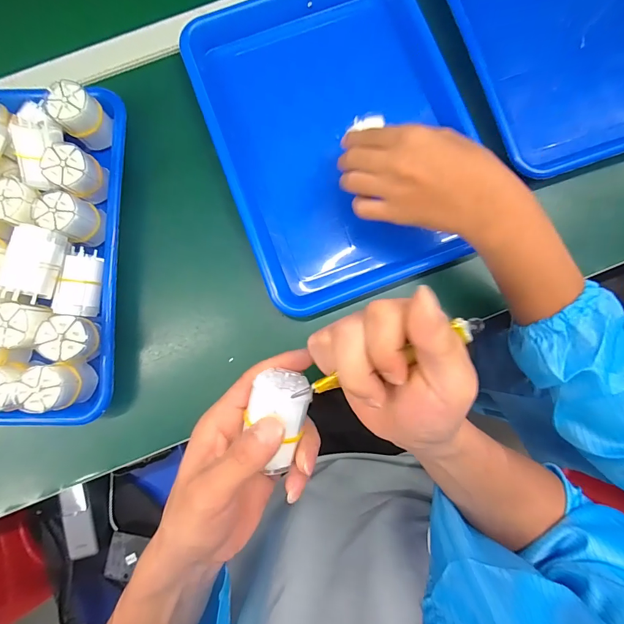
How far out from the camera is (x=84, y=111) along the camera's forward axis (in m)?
0.335

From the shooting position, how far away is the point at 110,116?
36.5 centimetres

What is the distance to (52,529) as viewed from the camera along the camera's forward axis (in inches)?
26.14

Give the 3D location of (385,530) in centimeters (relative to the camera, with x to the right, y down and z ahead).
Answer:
(7.0, 20.4, 35.7)

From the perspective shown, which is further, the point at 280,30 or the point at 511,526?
the point at 280,30

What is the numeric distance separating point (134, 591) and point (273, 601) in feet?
0.314

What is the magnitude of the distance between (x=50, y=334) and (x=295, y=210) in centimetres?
24.9

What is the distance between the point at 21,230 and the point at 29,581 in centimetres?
72.9

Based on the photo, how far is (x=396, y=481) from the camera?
455 mm

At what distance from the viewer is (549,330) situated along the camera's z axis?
279 mm

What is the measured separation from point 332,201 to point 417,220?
0.438 ft

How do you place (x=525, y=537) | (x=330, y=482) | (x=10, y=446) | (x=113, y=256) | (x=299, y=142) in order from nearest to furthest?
1. (x=525, y=537)
2. (x=113, y=256)
3. (x=299, y=142)
4. (x=330, y=482)
5. (x=10, y=446)

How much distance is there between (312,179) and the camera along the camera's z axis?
0.392 m

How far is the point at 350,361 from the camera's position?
0.669ft

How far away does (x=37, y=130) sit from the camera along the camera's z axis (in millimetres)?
330

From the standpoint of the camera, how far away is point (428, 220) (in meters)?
0.280

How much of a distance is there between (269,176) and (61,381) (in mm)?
269

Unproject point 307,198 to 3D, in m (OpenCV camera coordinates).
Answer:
(-0.004, -0.124, 0.388)

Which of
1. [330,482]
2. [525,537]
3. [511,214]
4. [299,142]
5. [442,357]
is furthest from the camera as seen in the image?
[330,482]

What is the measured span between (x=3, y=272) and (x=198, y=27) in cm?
30.2

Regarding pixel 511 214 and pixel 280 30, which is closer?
pixel 511 214

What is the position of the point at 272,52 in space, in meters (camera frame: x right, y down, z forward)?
(-0.044, -0.291, 0.394)

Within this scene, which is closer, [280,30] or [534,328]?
[534,328]
